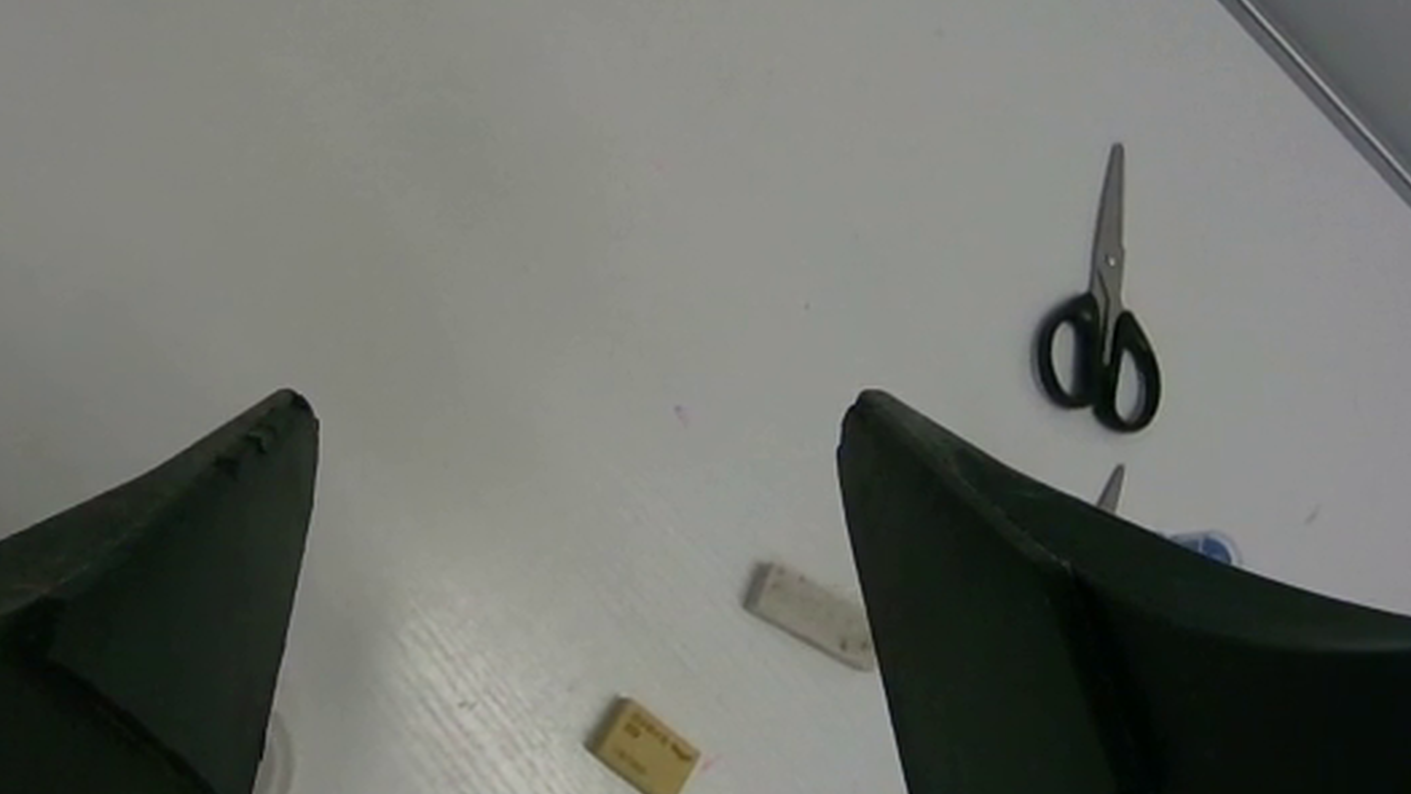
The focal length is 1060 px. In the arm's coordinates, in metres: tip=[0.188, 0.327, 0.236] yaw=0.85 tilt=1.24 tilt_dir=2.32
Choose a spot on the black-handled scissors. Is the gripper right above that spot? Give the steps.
Black-handled scissors: pixel (1109, 336)
Spot straight below the gripper: (390, 577)
Offset right in the image ≈ 0.328 m
Offset up in the image ≈ 0.112 m
Image right, in the arm's axes = (cos(yaw), sin(yaw)) = (cos(0.85), sin(0.85)) = (0.660, 0.751)
Image up, in the arm's axes = (-sin(yaw), cos(yaw)) = (-0.751, 0.660)
Move = offset right · image right + offset up · image up = 0.328 · (0.660, 0.751) + 0.112 · (-0.751, 0.660) = (0.132, 0.320) m
Goal = tip + move = (0.188, 0.327) + (0.132, 0.320) = (0.320, 0.647) m
Length of the move = √(0.132² + 0.320²) = 0.346 m
Lined up (within 0.02 m)? 0.346 ≥ 0.02, so no
